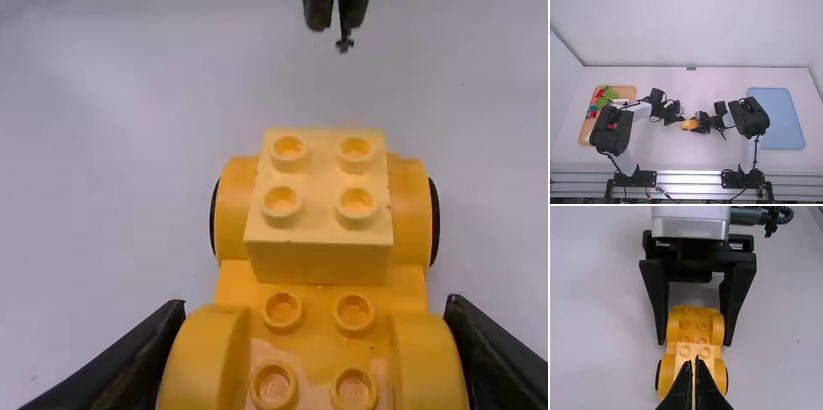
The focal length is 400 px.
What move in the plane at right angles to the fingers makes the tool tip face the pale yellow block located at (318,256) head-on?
right 0.0 cm / up 1.9 cm
